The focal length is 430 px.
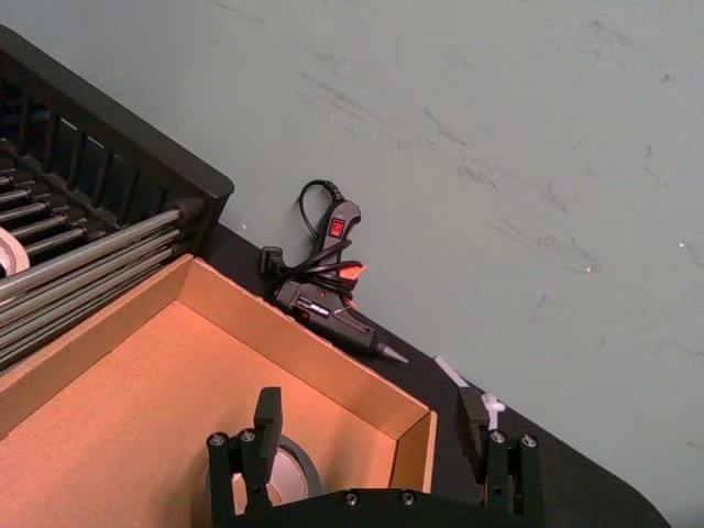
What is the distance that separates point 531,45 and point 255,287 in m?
0.274

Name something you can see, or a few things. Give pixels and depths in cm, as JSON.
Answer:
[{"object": "roll", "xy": [283, 468], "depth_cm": 22.8}]

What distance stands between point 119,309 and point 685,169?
0.373 metres

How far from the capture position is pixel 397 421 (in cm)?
30.5

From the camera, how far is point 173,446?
9.01 inches

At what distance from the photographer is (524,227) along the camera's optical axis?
13.43 inches

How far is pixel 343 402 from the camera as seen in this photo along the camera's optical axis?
0.309m

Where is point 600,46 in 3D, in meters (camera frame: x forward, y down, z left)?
(0.281, -0.147, -0.161)

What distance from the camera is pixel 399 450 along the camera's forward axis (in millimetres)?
298

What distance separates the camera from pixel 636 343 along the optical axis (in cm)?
35.7

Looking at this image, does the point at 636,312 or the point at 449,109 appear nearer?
the point at 449,109

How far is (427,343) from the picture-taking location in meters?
0.409

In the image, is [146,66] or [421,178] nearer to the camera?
[421,178]

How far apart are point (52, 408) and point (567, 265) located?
1.160 ft

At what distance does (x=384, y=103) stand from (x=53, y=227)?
9.84 inches

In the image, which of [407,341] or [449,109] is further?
[407,341]

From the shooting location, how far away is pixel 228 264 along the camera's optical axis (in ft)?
1.224

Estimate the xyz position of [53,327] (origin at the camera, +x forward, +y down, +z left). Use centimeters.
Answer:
(21.0, 2.8, 14.8)
